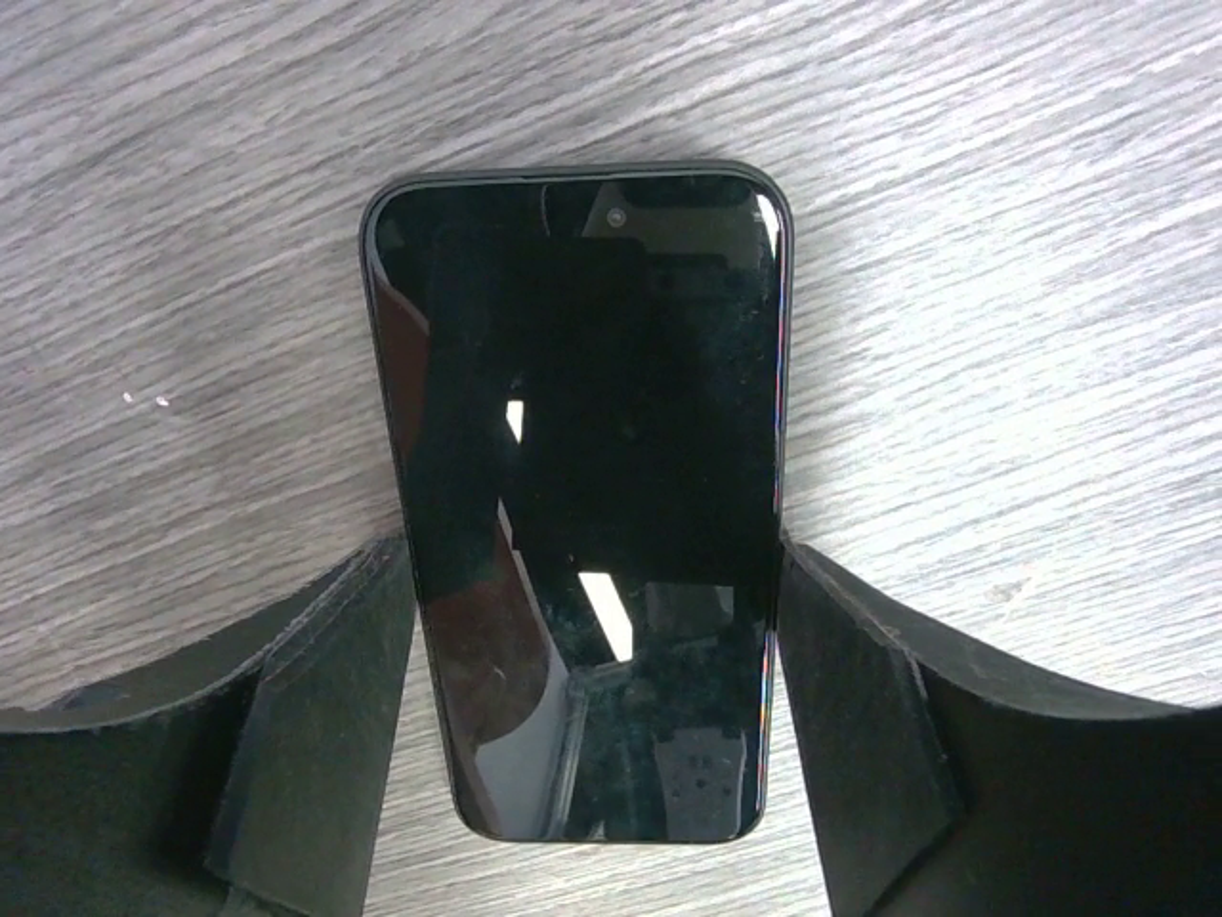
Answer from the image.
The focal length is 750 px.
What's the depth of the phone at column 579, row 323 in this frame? 12.3cm
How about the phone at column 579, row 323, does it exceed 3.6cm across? yes
